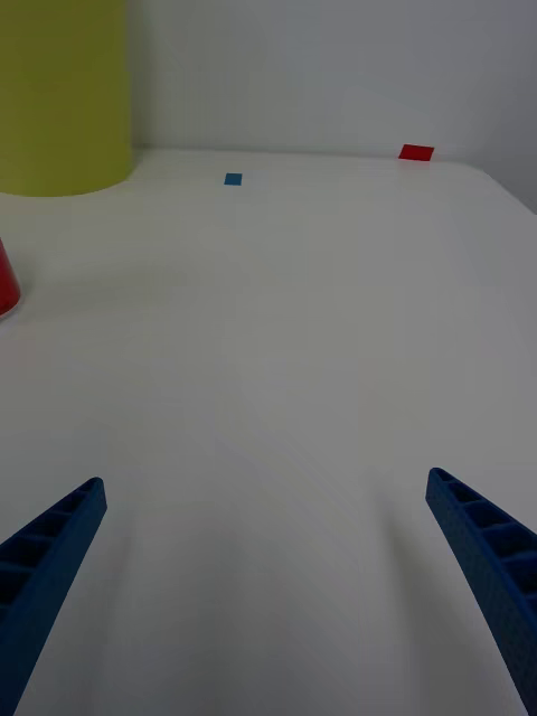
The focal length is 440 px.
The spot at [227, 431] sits 0.23 m from the camera.
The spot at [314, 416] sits 0.24 m from the camera.
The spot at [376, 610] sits 0.16 m from the camera.
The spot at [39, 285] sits 0.32 m from the camera.
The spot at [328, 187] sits 0.50 m from the camera.
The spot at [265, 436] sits 0.22 m from the camera.
